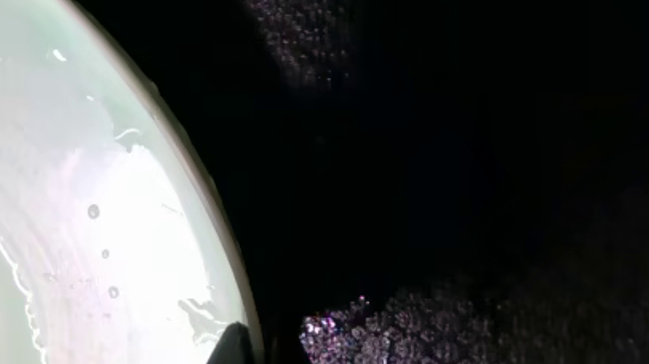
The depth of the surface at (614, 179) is 4 inches.
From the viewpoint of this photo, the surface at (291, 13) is 3 inches away.
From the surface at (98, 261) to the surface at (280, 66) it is 2 inches.
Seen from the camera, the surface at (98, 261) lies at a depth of 4 inches.
